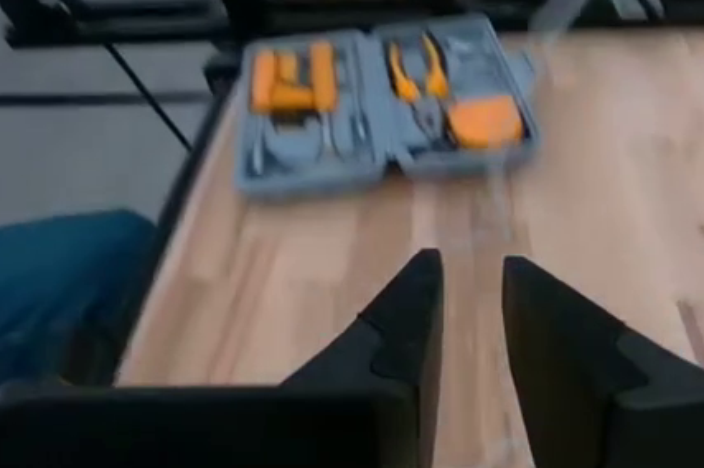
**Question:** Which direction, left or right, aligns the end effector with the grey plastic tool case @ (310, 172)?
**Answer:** Left

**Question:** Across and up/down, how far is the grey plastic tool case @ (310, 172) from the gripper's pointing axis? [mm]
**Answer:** Left by 100mm, then down by 82mm

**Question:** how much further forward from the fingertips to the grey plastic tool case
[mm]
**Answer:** 298mm

